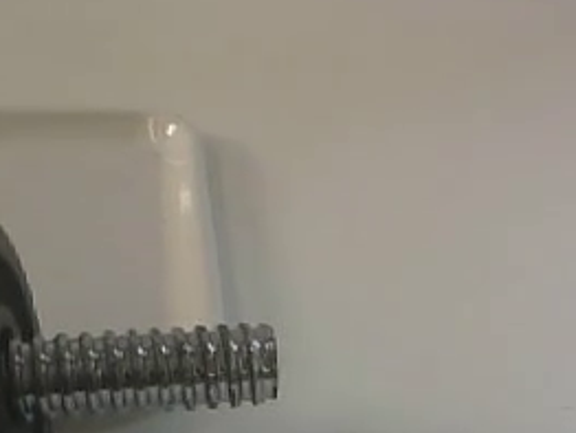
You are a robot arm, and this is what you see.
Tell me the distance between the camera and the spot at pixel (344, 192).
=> around 49.7 centimetres
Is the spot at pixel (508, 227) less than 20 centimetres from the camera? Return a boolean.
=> false
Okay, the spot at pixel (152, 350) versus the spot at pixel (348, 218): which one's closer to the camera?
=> the spot at pixel (152, 350)
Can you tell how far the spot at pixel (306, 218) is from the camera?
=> around 47.7 centimetres
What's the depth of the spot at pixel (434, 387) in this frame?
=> around 38.9 centimetres
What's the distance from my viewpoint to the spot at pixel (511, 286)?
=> around 44.3 centimetres
